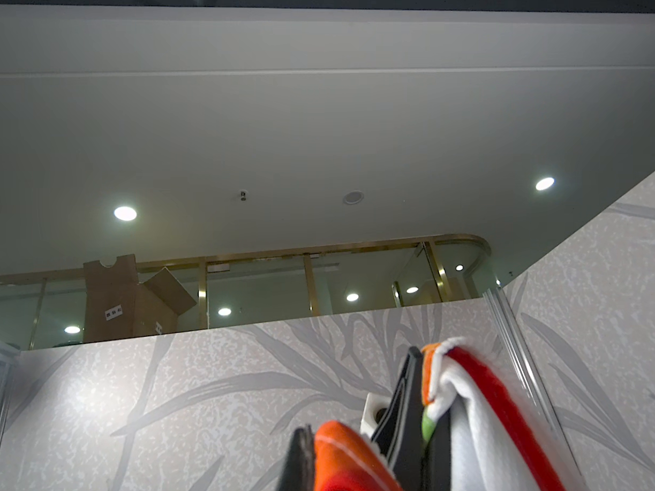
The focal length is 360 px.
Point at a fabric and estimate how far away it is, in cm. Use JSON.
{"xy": [451, 363], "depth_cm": 13.5}
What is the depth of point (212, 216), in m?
2.256
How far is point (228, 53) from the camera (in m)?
1.425
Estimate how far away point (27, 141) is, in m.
1.610
